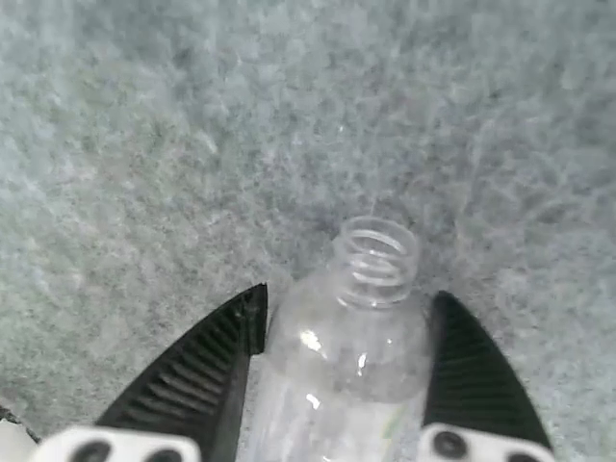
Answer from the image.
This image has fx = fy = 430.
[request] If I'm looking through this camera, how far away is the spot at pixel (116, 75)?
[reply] 10.9 cm
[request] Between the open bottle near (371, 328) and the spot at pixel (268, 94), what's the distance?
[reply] 6.7 cm
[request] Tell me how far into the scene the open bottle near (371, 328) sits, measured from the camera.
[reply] 12.0 cm
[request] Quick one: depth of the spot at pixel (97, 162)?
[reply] 12.1 cm
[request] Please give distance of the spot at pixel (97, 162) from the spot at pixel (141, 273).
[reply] 3.7 cm
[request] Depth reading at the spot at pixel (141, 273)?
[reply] 13.8 cm
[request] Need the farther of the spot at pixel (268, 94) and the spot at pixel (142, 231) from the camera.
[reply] The spot at pixel (142, 231)
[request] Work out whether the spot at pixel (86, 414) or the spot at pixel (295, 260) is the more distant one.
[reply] The spot at pixel (86, 414)
